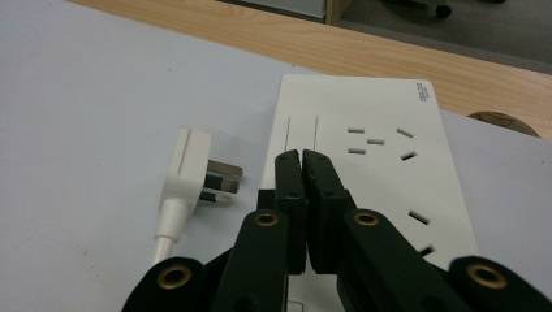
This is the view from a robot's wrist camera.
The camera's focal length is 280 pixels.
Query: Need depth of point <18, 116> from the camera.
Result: 0.199 metres
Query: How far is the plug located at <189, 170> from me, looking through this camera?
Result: 0.121 metres
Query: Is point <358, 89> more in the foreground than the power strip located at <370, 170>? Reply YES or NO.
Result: NO
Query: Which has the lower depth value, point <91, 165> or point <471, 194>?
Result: point <471, 194>
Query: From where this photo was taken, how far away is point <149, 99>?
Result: 0.201 metres
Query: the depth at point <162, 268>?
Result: 0.058 metres
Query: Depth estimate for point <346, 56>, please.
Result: 0.253 metres
